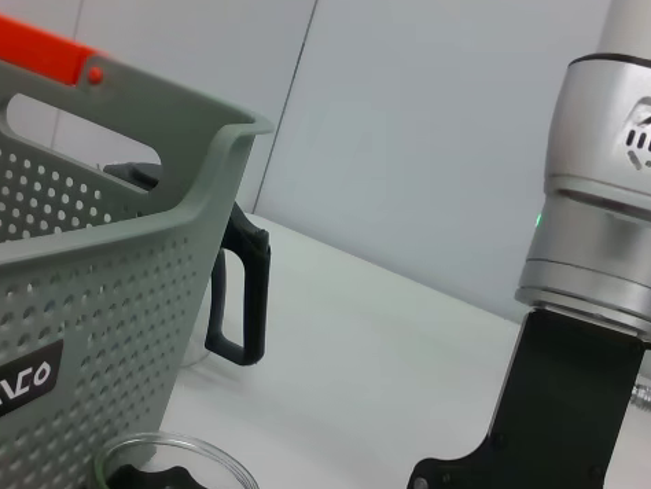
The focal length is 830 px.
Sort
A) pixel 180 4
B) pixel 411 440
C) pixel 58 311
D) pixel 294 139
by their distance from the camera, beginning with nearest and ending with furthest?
pixel 58 311 → pixel 411 440 → pixel 180 4 → pixel 294 139

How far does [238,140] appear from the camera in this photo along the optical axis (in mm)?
360

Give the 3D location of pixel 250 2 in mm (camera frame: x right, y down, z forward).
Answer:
(-76, -244, 851)

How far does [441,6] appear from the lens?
0.920 metres

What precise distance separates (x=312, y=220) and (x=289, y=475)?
0.555 m

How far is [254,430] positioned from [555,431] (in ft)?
0.808

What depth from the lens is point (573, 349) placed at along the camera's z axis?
0.312 m

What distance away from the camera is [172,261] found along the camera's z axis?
35.9cm

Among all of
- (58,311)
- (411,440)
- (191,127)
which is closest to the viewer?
(58,311)

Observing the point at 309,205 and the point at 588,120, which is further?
the point at 309,205

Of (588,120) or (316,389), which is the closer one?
(588,120)

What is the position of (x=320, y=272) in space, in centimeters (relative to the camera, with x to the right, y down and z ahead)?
(-0.5, 3.0, 87.4)

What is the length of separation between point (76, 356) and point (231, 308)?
0.370m

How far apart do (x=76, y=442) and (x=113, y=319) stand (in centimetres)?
5.7

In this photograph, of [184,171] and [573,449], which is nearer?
[573,449]

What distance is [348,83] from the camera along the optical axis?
97.0 centimetres

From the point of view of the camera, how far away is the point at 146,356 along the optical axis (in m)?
0.373

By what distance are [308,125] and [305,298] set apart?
28.7 cm

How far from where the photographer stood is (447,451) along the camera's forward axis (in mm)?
579

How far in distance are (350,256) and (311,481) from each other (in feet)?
1.681

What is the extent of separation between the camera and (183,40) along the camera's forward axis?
76.6cm

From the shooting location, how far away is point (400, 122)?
95.2 cm

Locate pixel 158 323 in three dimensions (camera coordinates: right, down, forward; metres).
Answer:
(-0.075, 0.036, 0.371)
